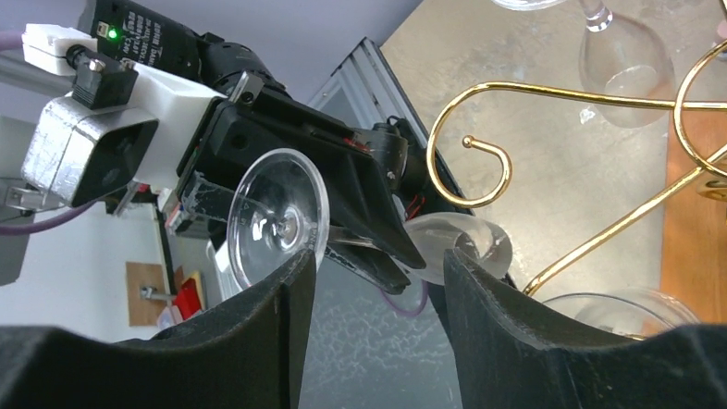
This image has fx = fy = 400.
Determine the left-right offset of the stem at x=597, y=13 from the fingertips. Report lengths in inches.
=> Looks like 4.7 inches right.
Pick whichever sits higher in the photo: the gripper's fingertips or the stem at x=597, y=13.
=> In the photo, the stem at x=597, y=13 appears higher than the gripper's fingertips.
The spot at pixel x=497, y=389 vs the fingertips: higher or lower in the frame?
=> In the frame, the spot at pixel x=497, y=389 appears lower than the fingertips.
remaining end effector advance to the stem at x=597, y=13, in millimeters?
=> It's 139 millimeters.
